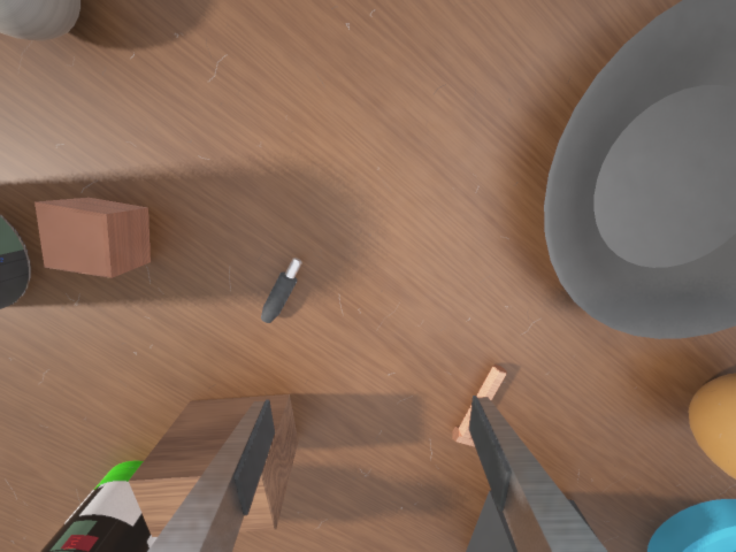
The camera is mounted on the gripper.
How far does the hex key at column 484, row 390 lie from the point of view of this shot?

roughly 18.9 centimeters

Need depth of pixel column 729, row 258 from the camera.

roughly 16.3 centimeters

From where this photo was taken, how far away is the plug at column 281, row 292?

roughly 16.5 centimeters

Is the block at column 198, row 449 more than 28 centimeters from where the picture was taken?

no

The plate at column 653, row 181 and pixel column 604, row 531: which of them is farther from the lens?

pixel column 604, row 531

